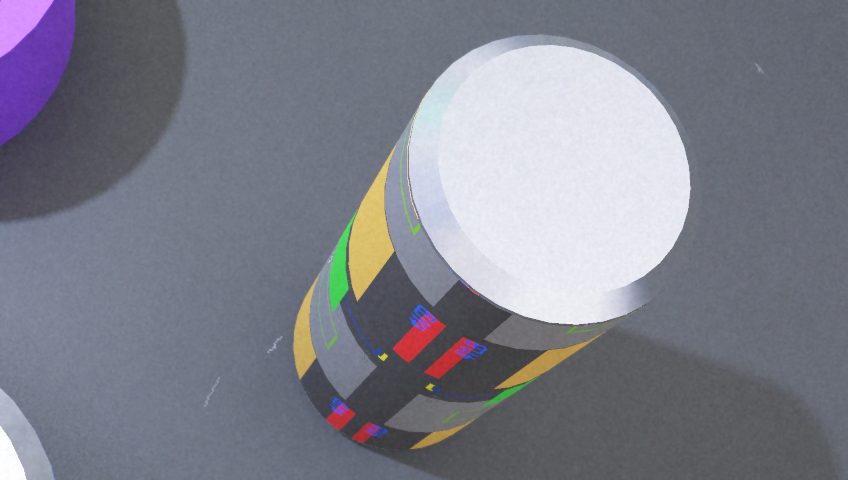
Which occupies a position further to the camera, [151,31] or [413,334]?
[151,31]

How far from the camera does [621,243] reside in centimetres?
22.2

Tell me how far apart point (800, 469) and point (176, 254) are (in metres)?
0.179

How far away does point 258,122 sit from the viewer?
35.9 centimetres

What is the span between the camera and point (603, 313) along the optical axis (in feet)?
0.724

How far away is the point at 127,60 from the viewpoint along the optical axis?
355 millimetres

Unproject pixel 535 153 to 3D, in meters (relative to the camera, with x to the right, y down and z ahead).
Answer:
(0.019, -0.015, 0.224)

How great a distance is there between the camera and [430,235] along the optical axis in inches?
8.60

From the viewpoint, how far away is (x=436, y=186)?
0.715 ft

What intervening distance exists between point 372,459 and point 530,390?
0.047 metres

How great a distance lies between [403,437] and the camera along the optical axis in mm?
318

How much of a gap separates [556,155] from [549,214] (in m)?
0.011

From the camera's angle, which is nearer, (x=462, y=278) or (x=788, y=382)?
(x=462, y=278)

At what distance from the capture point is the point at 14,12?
0.300m

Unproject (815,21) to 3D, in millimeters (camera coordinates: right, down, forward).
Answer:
(122, -68, 415)

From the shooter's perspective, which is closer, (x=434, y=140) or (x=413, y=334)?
(x=434, y=140)

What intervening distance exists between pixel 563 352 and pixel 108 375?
13.4 cm
